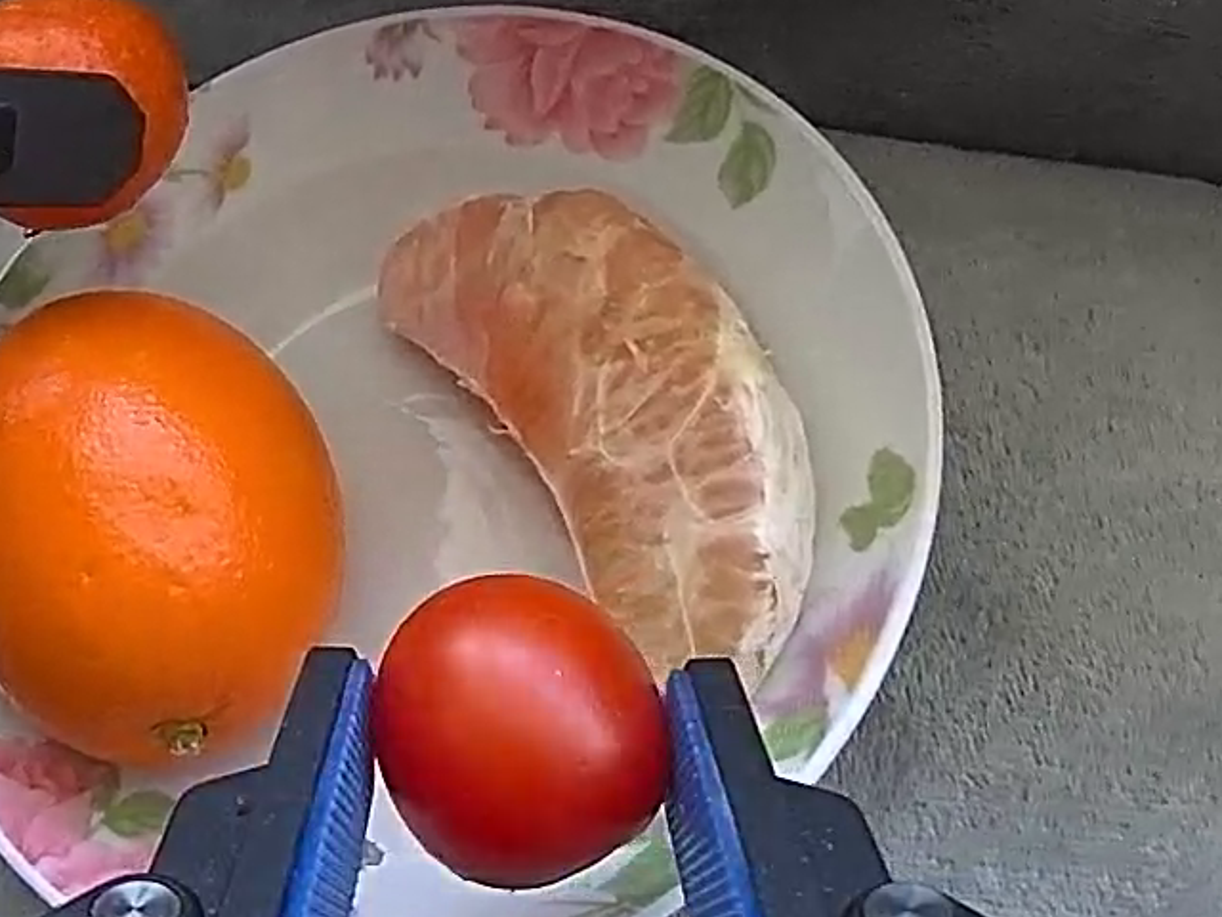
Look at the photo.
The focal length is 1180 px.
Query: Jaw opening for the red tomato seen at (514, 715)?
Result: approximately 2.8 centimeters
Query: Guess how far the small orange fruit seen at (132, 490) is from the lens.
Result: approximately 15.2 centimeters
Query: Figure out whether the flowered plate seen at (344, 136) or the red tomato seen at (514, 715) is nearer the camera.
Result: the red tomato
